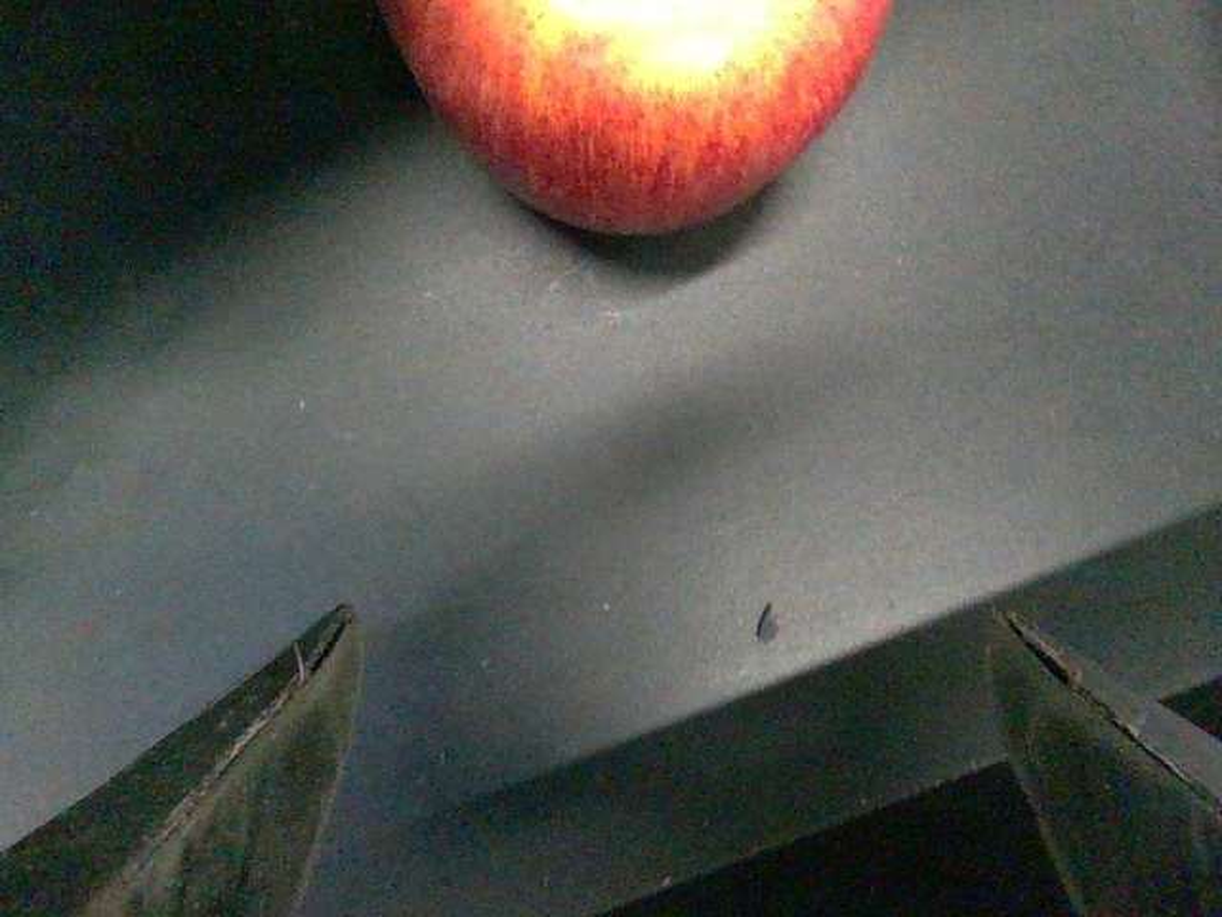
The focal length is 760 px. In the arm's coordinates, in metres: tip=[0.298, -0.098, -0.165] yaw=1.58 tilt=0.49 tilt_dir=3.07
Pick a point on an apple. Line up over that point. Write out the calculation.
Apple: pixel (631, 115)
Spot straight below the gripper: (636, 567)
Offset right in the image ≈ -0.006 m
Offset up in the image ≈ 0.067 m
Image right, in the arm's axes = (cos(yaw), sin(yaw)) = (cos(1.58), sin(1.58)) = (-0.009, 1.000)
Image up, in the arm's axes = (-sin(yaw), cos(yaw)) = (-1.000, -0.009)
Move = offset right × image right + offset up × image up = -0.006 × (-0.009, 1.000) + 0.067 × (-1.000, -0.009) = (-0.067, -0.007) m
New position = tip + move = (0.298, -0.098) + (-0.067, -0.007) = (0.231, -0.105) m
Distance to move = √((-0.067)² + (-0.007)²) = 0.067 m
Already lined up (within 0.02 m)? 0.067 ≥ 0.02, so no
